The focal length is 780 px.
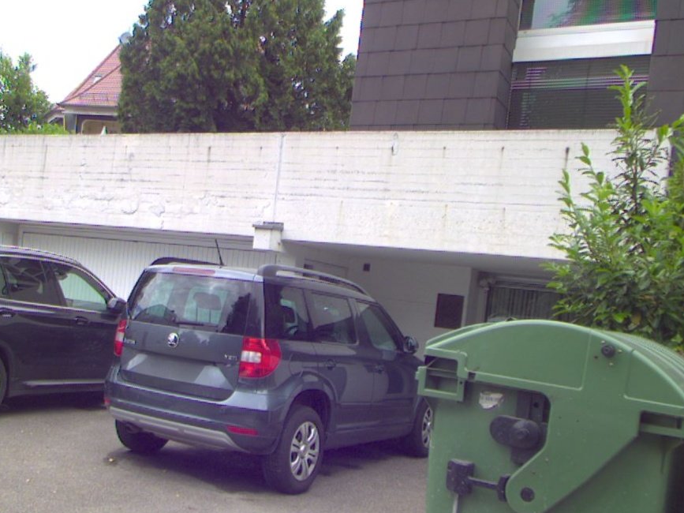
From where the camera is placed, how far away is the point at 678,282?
4350 millimetres

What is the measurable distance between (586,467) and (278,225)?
728 cm

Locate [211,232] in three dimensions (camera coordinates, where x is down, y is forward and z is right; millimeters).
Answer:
(-309, 10405, -1775)

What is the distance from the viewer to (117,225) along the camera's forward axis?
36.3ft

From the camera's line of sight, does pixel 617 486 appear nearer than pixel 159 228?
Yes

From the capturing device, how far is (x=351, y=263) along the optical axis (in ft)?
39.4

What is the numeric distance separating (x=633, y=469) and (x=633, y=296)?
1.62m

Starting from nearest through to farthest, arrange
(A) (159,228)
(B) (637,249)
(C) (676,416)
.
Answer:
(C) (676,416)
(B) (637,249)
(A) (159,228)

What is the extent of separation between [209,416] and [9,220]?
26.4ft

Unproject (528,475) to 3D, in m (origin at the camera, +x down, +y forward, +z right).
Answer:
(0.82, 3.07, 0.71)

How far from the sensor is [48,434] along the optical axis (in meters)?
6.85

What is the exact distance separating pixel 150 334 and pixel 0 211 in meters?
7.50

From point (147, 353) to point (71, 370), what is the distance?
2454 millimetres

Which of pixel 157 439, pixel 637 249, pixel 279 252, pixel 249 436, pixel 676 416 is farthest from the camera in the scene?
pixel 279 252

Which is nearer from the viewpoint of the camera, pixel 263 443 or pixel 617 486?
pixel 617 486

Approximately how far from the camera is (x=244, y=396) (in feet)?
18.1

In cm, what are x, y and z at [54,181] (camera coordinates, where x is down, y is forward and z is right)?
(-113, 1162, -442)

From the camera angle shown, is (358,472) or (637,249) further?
(358,472)

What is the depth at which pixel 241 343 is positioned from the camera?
5.58 m

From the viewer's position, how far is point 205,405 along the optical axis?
5.48 m

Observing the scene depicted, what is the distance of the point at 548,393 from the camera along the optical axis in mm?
3095

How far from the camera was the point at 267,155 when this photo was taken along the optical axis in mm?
10135

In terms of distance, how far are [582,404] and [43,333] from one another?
19.5ft
